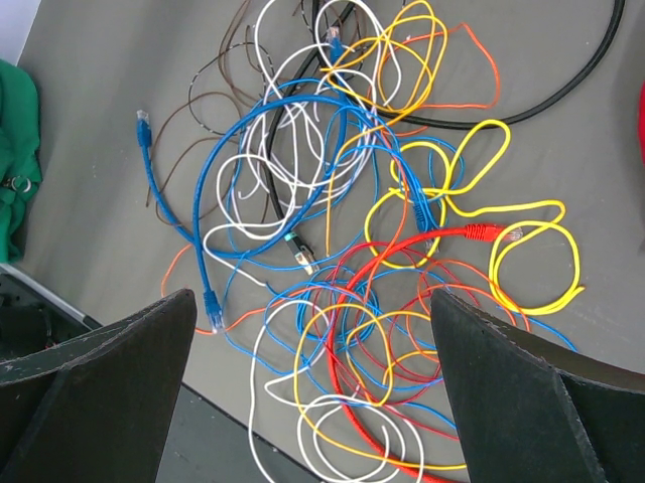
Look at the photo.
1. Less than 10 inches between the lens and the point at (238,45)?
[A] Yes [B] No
B
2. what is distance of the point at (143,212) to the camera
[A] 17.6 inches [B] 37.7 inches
A
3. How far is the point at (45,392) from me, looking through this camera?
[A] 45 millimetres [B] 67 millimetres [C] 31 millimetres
B
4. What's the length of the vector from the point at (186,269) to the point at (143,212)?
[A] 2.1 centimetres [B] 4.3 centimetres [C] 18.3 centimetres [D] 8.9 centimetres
D
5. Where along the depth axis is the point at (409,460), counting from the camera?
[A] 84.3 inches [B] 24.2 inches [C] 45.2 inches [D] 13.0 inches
D
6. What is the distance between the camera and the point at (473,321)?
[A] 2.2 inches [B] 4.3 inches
B
